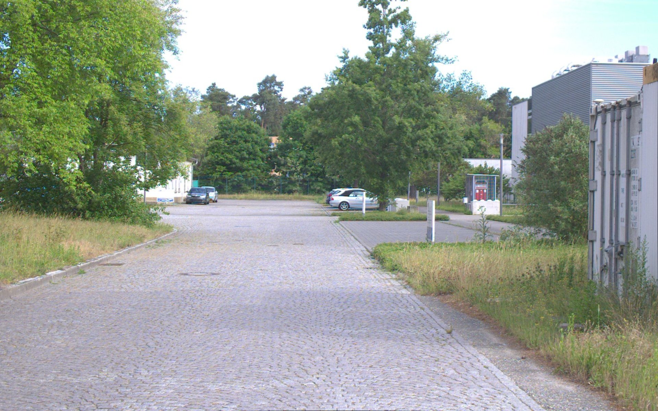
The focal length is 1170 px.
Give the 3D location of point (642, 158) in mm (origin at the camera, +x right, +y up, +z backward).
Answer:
(3548, 480, -13197)

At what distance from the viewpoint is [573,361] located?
9754 millimetres

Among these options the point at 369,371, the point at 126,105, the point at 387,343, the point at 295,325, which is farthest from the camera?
the point at 126,105

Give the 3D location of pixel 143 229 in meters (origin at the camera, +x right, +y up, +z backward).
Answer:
(-5.04, -0.77, -32.31)

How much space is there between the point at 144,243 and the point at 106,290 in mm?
12349

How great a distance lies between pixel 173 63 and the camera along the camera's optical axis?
36187mm

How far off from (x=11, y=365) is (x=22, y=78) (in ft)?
75.6

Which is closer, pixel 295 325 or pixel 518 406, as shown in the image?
pixel 518 406

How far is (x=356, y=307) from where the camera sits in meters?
14.7

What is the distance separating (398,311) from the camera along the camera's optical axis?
14.1 metres

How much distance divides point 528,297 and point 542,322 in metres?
1.31

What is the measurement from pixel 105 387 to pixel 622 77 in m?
61.6

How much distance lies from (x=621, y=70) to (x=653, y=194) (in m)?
56.5

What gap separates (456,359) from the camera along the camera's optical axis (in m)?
10.2

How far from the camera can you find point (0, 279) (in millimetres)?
16805

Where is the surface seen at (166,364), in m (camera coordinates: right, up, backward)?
(-1.34, -1.36, -9.85)

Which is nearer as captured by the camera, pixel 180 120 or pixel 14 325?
pixel 14 325

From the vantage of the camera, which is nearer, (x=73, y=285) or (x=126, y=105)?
(x=73, y=285)

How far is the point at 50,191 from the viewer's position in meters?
38.0

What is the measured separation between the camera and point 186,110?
3690cm

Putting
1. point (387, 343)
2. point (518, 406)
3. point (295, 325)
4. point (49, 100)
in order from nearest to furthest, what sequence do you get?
point (518, 406)
point (387, 343)
point (295, 325)
point (49, 100)

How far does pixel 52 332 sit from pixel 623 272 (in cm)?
659

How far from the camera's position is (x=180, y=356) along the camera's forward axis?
10.4 m
